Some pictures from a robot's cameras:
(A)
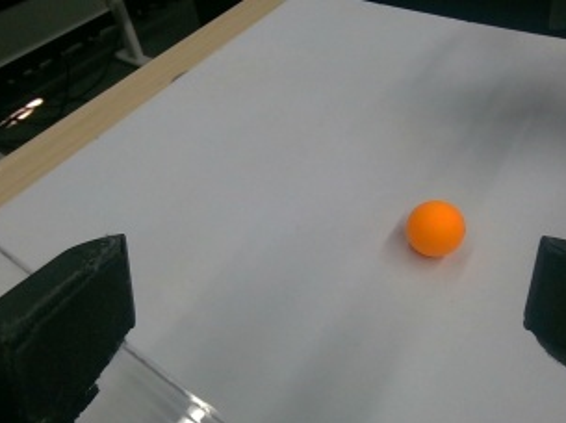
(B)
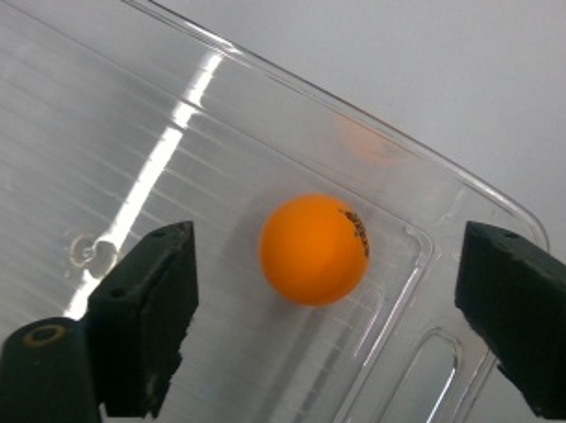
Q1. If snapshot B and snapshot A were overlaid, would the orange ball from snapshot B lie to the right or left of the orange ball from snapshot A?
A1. left

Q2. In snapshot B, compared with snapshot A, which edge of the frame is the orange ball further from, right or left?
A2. right

